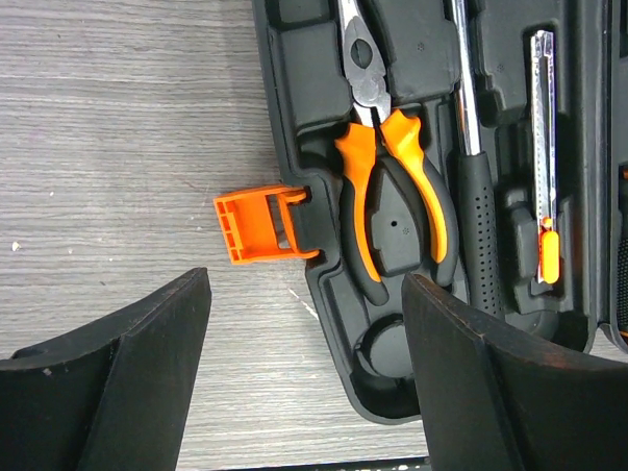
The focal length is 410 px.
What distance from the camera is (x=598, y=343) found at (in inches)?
10.67

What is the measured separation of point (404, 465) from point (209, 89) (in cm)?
26.9

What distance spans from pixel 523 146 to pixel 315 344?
0.154m

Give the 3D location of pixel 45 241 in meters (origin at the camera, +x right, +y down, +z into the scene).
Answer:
(-0.136, 0.003, 0.204)

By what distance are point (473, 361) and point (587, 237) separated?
165mm

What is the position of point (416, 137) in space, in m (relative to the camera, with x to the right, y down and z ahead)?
(0.047, -0.045, 0.187)

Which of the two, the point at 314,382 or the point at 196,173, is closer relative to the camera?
the point at 196,173

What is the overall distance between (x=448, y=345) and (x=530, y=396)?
1.45 inches

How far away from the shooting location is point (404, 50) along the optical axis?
175 millimetres

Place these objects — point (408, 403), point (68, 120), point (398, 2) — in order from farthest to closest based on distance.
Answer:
1. point (408, 403)
2. point (68, 120)
3. point (398, 2)

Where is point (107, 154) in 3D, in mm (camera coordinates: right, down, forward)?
(-100, -39, 196)

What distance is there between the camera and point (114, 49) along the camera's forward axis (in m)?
0.183

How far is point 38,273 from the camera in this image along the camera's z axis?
0.208m

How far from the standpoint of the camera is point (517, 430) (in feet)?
0.225

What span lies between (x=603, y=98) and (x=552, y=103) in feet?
0.089

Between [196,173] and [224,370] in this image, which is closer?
[196,173]

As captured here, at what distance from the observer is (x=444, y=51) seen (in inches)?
7.01

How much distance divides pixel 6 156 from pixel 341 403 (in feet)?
0.746

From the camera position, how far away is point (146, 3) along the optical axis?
0.590 ft

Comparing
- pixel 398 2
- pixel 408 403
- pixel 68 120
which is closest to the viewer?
pixel 398 2

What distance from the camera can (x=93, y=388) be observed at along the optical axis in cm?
7.0

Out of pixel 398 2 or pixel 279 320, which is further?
pixel 279 320

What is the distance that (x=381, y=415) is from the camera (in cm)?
22.4
